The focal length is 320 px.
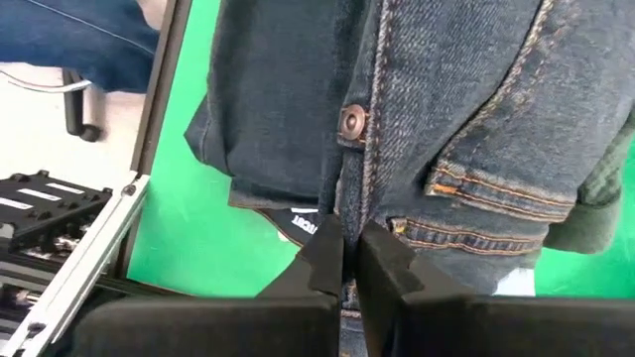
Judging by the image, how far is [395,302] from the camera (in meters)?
0.066

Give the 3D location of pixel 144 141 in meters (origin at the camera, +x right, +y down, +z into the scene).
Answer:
(-0.163, -0.036, 0.300)

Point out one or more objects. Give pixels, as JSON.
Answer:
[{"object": "waist button", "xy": [349, 121]}]

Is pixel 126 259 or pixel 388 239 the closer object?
pixel 388 239

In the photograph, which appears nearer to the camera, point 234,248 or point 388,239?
point 388,239

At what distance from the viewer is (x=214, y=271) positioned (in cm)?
32.3

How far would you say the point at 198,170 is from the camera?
0.308 metres

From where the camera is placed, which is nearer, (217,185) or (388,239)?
(388,239)

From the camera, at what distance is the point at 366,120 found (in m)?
0.086

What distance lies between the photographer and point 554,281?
1.114 feet

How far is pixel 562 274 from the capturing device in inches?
13.31

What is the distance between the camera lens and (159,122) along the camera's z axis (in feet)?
0.970

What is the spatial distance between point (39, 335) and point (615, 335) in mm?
274

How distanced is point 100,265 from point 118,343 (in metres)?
0.267

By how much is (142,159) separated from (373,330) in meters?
0.293

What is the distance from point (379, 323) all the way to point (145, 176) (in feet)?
0.960

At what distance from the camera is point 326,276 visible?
6.4 cm

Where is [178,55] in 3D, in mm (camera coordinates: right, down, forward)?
(-123, -110, 281)
